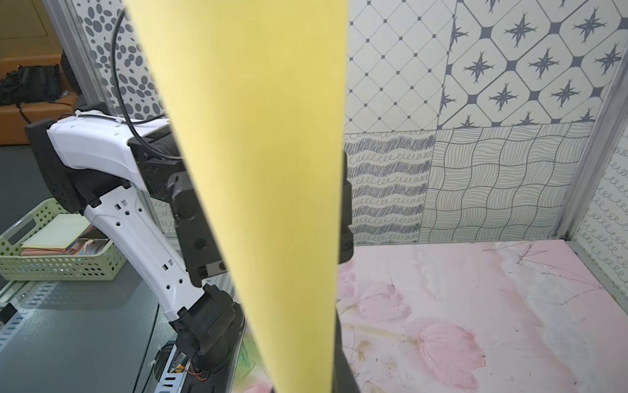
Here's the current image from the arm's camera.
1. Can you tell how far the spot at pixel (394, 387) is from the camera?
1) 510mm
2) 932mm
1)
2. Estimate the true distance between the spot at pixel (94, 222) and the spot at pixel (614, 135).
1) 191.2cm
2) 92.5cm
2)
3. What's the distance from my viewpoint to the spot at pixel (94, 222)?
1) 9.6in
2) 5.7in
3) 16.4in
3)
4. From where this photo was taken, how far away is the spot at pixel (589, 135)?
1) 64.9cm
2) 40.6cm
1)
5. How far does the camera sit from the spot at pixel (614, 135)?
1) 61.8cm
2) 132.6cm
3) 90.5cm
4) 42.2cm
1)
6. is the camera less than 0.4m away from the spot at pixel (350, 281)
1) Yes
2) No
2)
